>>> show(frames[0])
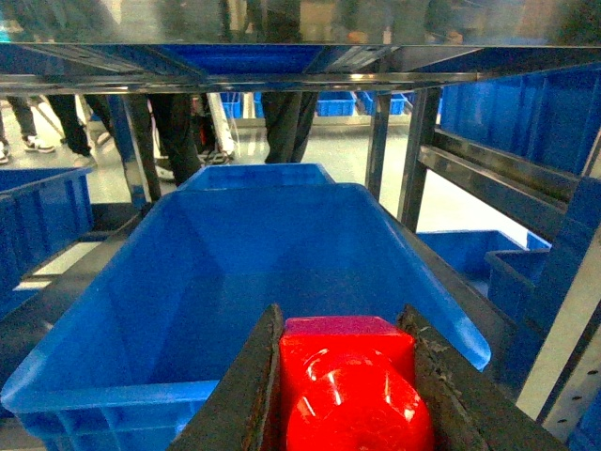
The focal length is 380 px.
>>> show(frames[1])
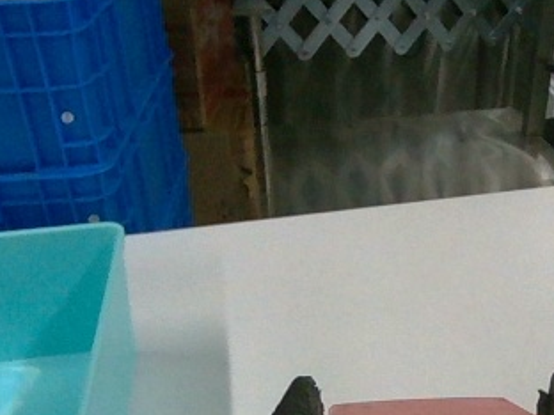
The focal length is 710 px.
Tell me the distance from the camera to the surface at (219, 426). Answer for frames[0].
6.2 cm

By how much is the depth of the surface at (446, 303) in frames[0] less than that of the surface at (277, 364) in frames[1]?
18.2 cm

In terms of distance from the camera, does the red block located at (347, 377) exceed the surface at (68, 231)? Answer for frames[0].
No

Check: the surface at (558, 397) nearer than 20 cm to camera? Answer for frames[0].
No

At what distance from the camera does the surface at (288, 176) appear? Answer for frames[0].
110.7 cm

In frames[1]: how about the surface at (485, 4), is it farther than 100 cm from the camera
Yes

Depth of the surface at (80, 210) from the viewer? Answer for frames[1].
72.5 cm

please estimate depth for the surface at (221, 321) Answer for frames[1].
55.4 cm

